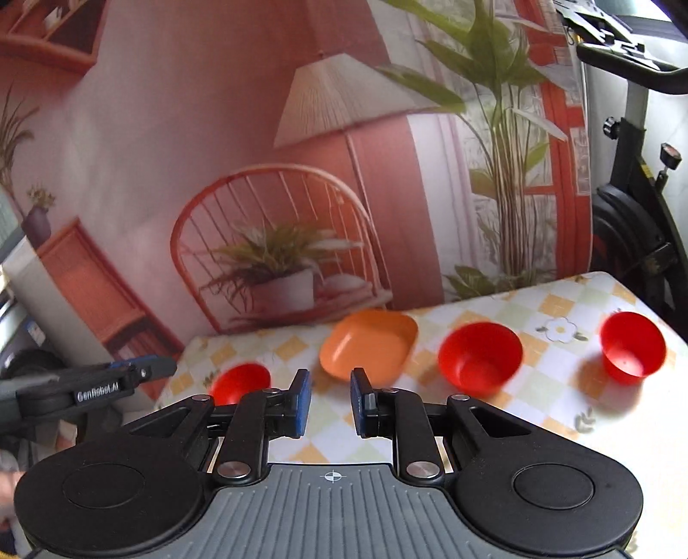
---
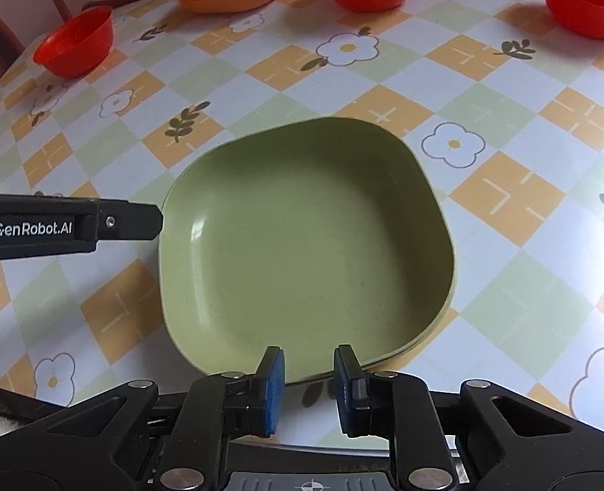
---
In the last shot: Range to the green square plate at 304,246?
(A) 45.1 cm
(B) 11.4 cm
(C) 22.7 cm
(C)

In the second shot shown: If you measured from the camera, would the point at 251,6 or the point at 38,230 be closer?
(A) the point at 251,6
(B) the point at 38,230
(B)

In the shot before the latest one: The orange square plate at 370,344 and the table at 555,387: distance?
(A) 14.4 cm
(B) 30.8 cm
(B)

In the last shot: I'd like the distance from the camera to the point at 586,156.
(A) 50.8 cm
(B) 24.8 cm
(B)

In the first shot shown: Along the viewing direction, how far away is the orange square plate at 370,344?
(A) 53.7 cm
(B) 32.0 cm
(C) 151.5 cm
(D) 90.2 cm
(A)

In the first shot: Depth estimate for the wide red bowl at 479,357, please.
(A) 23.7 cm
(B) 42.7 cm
(B)

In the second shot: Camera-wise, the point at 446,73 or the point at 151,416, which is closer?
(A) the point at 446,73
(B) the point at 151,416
(B)

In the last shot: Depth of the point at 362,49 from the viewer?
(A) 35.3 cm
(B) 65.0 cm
(A)

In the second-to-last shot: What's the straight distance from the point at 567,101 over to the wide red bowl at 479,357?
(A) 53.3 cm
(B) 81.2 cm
(A)

